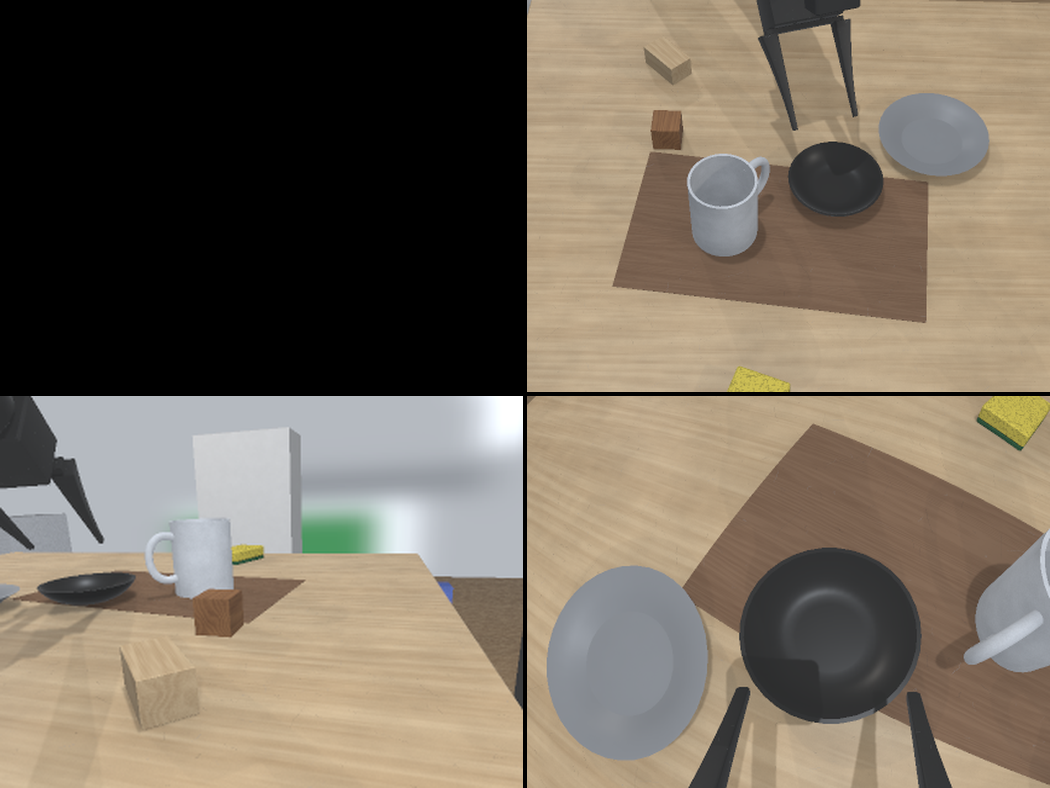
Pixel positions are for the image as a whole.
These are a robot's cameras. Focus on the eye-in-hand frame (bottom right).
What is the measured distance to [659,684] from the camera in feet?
0.78

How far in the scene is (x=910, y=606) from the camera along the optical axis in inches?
8.71

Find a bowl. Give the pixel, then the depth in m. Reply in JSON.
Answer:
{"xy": [829, 635], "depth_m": 0.239}

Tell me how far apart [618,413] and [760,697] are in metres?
0.36

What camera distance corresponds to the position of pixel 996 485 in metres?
0.27

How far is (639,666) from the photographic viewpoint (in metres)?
0.24

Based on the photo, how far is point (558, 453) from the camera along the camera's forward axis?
345mm

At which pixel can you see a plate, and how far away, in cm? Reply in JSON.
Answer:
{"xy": [627, 663], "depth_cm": 24.6}

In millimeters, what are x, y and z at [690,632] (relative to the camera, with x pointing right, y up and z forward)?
(-68, -28, 238)

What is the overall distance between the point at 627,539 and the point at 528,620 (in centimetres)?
12.7

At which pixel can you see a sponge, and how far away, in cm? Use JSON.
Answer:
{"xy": [1015, 413], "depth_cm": 27.6}

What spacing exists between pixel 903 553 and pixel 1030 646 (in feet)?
0.39

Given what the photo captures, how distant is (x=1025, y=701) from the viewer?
0.21m

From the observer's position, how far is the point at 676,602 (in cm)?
24.6

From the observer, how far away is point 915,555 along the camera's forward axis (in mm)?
257

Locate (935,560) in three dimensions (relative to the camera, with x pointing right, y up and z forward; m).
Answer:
(0.112, 0.024, 0.254)
